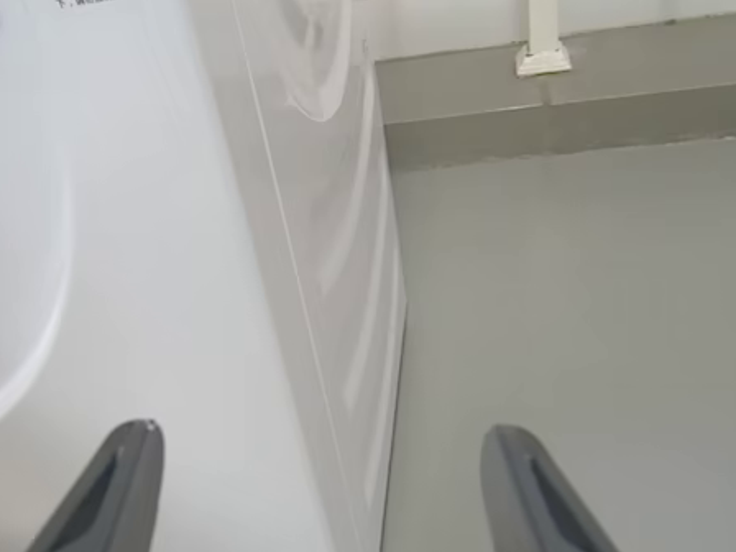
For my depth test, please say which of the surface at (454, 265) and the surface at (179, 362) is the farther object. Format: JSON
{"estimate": "surface at (454, 265)"}
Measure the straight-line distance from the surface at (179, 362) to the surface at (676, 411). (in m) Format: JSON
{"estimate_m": 0.436}
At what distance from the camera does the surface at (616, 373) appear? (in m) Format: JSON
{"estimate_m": 0.686}
